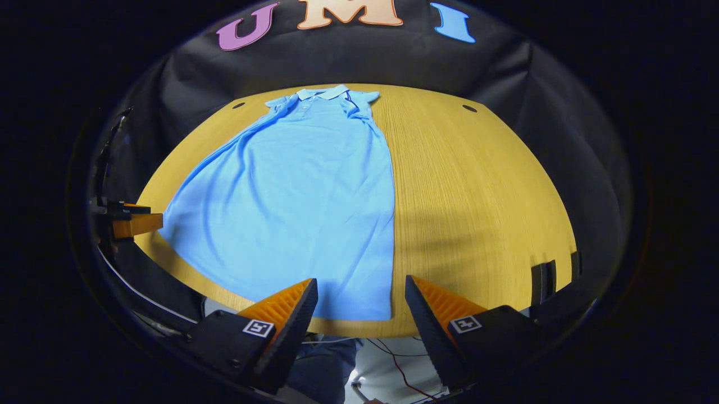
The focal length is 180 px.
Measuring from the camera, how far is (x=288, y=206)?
0.661 ft

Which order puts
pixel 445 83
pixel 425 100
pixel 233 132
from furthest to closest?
pixel 445 83 > pixel 425 100 > pixel 233 132

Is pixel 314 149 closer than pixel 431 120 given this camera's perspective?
Yes

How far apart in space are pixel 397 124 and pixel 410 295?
0.337m

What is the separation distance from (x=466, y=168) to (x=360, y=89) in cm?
48.8

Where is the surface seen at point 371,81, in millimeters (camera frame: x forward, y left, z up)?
(538, -42, 556)

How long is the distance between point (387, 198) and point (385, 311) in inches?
5.49

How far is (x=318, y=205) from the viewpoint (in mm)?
204

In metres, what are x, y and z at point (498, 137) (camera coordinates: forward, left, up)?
(0.341, -0.371, 0.211)

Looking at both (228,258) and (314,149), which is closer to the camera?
(228,258)

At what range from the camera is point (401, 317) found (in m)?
0.135

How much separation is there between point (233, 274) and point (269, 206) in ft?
0.340

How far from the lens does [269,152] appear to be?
261 mm

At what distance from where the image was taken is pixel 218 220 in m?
0.185

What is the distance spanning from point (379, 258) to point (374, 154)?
0.562 ft

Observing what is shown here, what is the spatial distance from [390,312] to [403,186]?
16.7 cm

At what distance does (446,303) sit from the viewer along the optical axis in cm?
9.2

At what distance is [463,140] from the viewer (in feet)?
1.005

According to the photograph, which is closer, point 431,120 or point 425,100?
point 431,120

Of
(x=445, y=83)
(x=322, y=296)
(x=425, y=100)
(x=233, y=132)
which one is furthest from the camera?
(x=445, y=83)

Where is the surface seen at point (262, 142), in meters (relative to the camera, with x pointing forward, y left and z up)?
(0.279, 0.181, 0.134)

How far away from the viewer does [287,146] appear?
27.0 centimetres

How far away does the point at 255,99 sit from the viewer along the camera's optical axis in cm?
49.0
